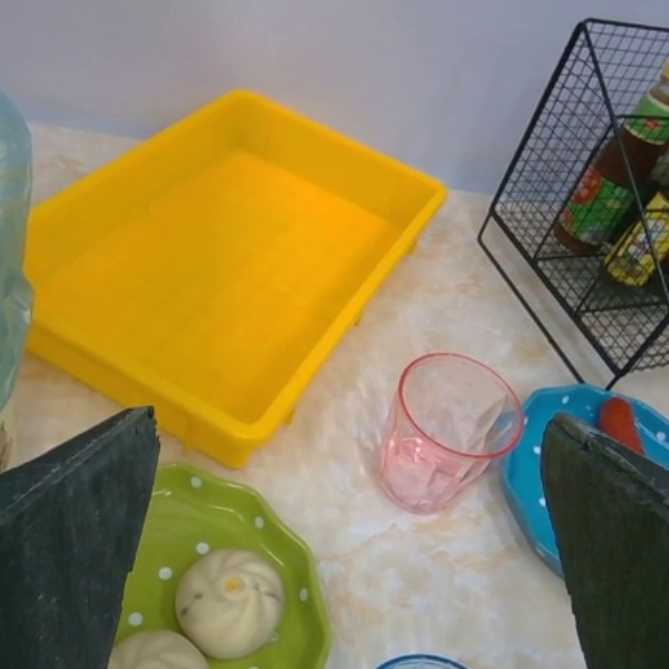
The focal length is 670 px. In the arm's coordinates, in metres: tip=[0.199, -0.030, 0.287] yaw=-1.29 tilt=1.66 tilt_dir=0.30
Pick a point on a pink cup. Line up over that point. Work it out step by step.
Pink cup: at (455, 410)
Going straight down, the gripper lands: below the picture
Offset right in the picture ≈ 0.133 m
Offset up in the picture ≈ 0.206 m
Picture right, in the arm's axes = (cos(yaw), sin(yaw)) = (cos(-1.29), sin(-1.29)) = (0.277, -0.961)
Picture up, in the arm's axes = (-sin(yaw), cos(yaw)) = (0.961, 0.277)
Move = offset right × picture right + offset up × picture up = 0.133 × (0.277, -0.961) + 0.206 × (0.961, 0.277) = (0.235, -0.071) m
Goal = tip + move = (0.199, -0.030) + (0.235, -0.071) = (0.434, -0.101) m
Distance to move = √(0.235² + (-0.071)²) = 0.245 m
Lined up already (within 0.02 m)? 0.245 ≥ 0.02, so no
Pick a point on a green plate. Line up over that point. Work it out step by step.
Green plate: at (210, 512)
Going straight down, the gripper lands: below the picture
Offset right in the picture ≈ -0.023 m
Offset up in the picture ≈ 0.128 m
Picture right, in the arm's axes = (cos(yaw), sin(yaw)) = (cos(-1.29), sin(-1.29)) = (0.277, -0.961)
Picture up, in the arm's axes = (-sin(yaw), cos(yaw)) = (0.961, 0.277)
Move = offset right × picture right + offset up × picture up = -0.023 × (0.277, -0.961) + 0.128 × (0.961, 0.277) = (0.117, 0.058) m
Goal = tip + move = (0.199, -0.030) + (0.117, 0.058) = (0.316, 0.028) m
Distance to move = √(0.117² + 0.058²) = 0.131 m
Lined up already (within 0.02 m)? 0.131 ≥ 0.02, so no
